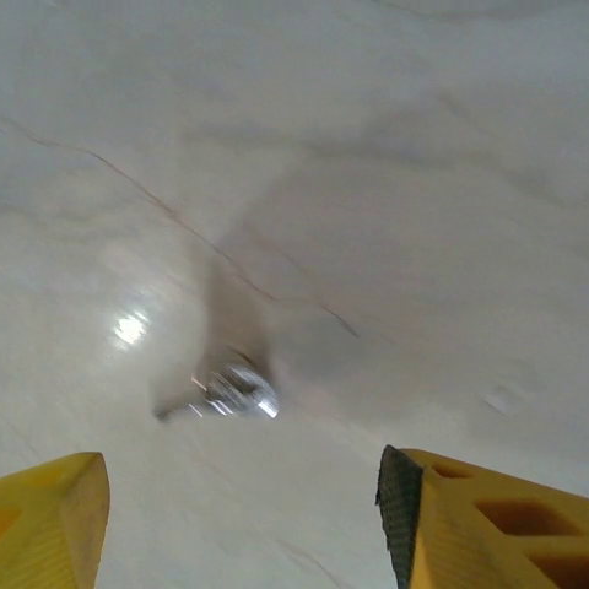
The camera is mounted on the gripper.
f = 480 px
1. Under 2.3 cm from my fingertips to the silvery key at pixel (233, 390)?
No.
